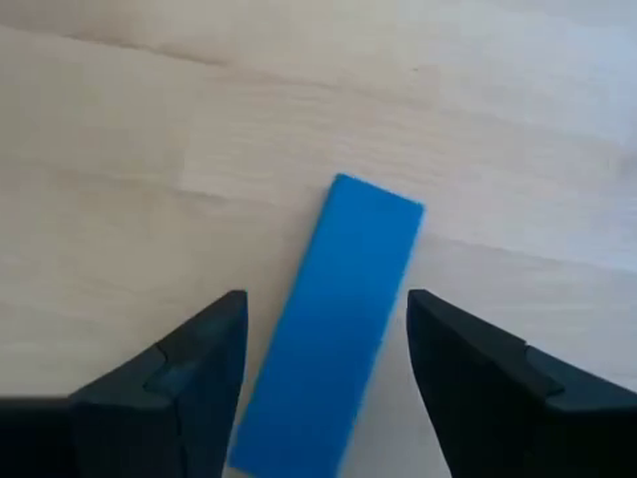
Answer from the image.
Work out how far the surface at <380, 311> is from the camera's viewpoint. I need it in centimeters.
~13.5 cm.

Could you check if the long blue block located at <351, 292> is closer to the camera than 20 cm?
Yes.

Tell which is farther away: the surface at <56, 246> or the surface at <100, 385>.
The surface at <56, 246>.

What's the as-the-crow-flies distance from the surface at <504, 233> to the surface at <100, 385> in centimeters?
~14.1 cm.

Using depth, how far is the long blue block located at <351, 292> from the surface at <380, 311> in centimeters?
~1.1 cm.

